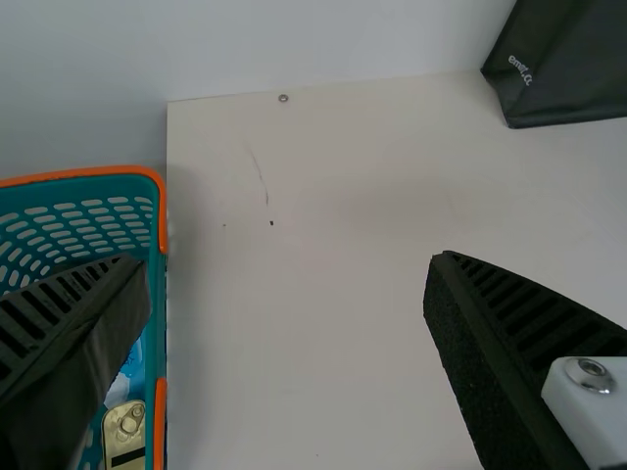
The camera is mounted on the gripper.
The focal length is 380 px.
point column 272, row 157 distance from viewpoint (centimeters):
51.7
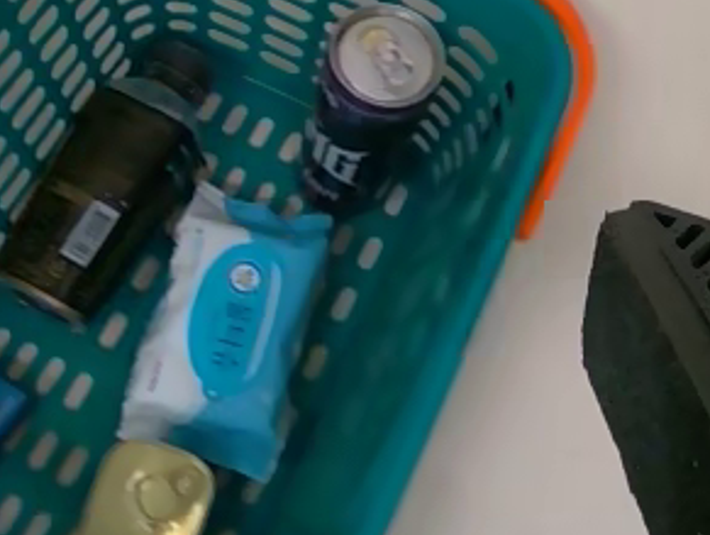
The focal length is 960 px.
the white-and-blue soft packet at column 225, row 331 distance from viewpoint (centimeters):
49.4
